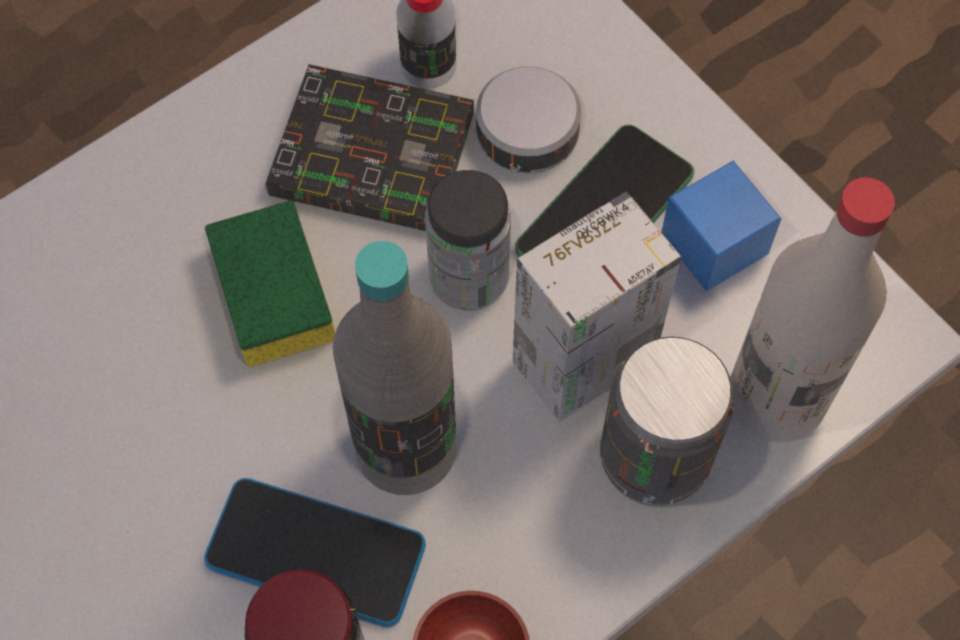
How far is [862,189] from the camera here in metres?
0.88

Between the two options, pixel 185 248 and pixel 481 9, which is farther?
pixel 481 9

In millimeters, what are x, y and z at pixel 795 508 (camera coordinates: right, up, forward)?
(368, -220, 1771)

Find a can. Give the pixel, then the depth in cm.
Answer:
[528,119], 121.7 cm

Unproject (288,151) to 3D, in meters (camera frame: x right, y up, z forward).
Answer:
(-0.154, 0.135, 1.220)

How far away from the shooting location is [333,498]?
112.1 centimetres

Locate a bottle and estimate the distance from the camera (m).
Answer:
(813, 319), 0.962 m

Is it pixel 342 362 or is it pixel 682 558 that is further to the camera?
pixel 682 558

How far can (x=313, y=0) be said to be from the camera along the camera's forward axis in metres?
2.08

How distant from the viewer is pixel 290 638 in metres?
0.95

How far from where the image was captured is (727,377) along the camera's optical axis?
1.02 m

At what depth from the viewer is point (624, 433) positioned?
3.365ft

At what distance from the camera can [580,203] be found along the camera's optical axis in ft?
3.99

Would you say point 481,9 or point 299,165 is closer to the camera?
point 299,165

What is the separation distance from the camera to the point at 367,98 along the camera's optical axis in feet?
4.07

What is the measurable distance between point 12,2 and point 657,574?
4.559 feet

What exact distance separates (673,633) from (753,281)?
0.64 m

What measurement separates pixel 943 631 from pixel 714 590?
25.9 centimetres

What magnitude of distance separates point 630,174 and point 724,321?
0.14 meters
